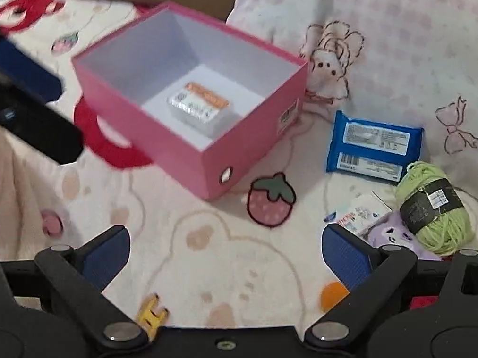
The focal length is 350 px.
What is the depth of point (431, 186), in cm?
36.2
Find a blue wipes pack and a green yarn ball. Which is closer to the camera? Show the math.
Blue wipes pack: at (365, 148), depth ≈ 44.5 cm
Green yarn ball: at (449, 233), depth ≈ 32.8 cm
Depths: 32.8 < 44.5
Answer: green yarn ball
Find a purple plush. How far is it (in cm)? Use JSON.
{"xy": [391, 231], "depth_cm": 36.6}
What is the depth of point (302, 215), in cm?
42.5
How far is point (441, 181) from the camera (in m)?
0.361
